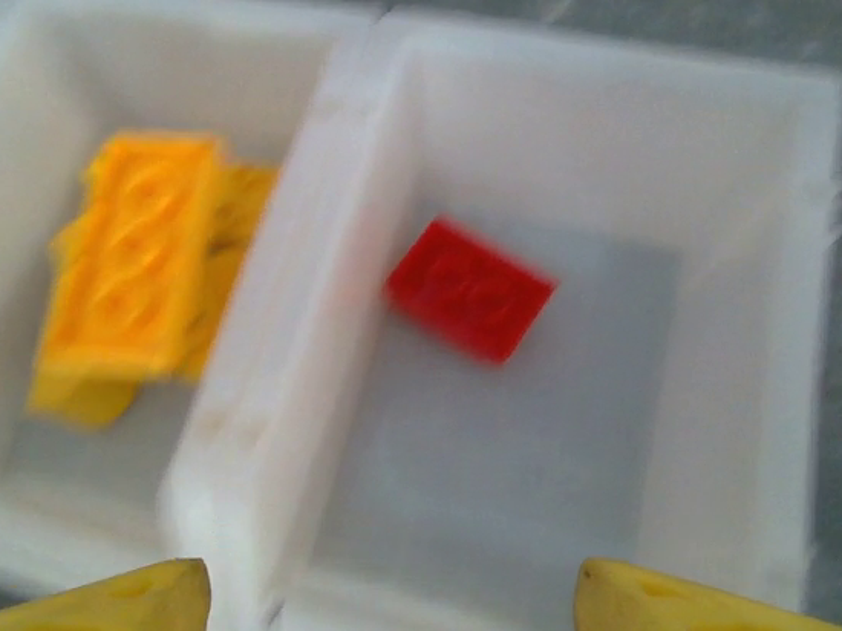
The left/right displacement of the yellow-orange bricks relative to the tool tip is 63 millimeters left.
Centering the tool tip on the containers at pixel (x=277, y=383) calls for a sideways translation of 26 millimeters left.
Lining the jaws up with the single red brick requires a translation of 26 millimeters right and 8 millimeters up.
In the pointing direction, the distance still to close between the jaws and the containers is 51 millimeters.
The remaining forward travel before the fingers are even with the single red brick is 121 millimeters.
